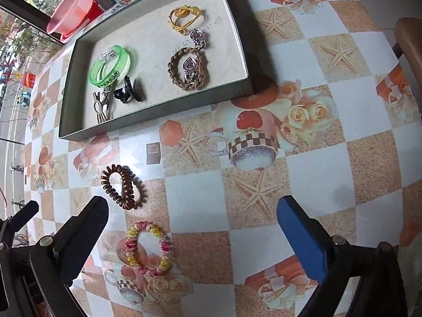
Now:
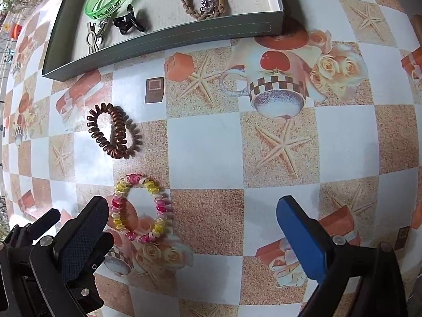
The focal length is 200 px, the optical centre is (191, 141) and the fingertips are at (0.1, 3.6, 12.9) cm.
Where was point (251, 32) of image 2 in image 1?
[226, 97]
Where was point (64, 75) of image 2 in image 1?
[78, 137]
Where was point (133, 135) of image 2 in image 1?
[139, 190]
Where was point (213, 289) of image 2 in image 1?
[213, 313]
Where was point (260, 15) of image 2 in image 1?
[229, 85]
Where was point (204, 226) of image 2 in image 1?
[200, 261]
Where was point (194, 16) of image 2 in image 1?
[179, 86]
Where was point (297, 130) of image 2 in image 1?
[270, 179]
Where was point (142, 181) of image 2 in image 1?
[148, 227]
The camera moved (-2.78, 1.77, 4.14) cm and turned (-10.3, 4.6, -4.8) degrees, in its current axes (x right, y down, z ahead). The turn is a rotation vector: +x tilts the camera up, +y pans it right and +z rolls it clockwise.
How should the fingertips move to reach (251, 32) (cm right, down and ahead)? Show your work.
Match in image 1: (226, 97)
Lens distortion: too large to triangulate
Depth by eye: about 15.3 cm
Right of the camera: about 5.3 cm
Down from the camera: about -9.7 cm
Offset = (right, down, depth) - fingertips = (5.3, -9.7, 15.3) - (0.1, 3.6, 12.9) = (5.2, -13.3, 2.4) cm
Is that point where the fingertips would close? no
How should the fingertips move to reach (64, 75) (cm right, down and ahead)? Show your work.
Match in image 1: (78, 137)
Lens distortion: too large to triangulate
Depth by eye: about 21.5 cm
Right of the camera: about -16.8 cm
Down from the camera: about -8.7 cm
Offset = (right, down, depth) - fingertips = (-16.8, -8.7, 21.5) - (0.1, 3.6, 12.9) = (-16.9, -12.3, 8.6) cm
Is that point where the fingertips would close? no
